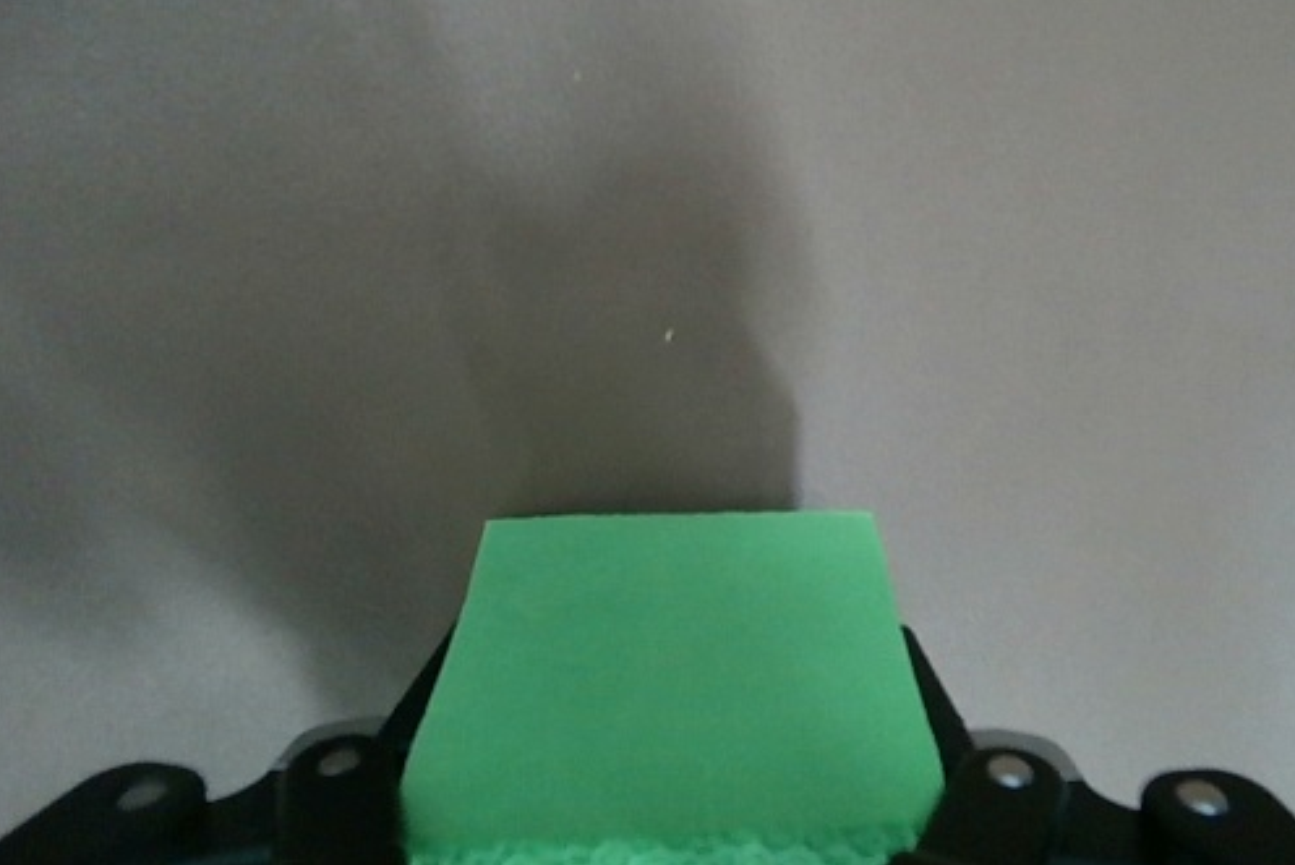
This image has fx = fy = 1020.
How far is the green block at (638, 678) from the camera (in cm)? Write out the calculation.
Actual size ≈ 5.7 cm
Edge pixels: (436, 684), (908, 670)
Apparent size = √((908 − 436)² + (684 − 670)²) = 472 px
Depth = focal length × actual size ÷ apparent size = 1020 × 5.7 ÷ 472 = 12.3 cm
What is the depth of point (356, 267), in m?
0.136
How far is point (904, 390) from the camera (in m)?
0.177
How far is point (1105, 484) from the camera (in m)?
0.204
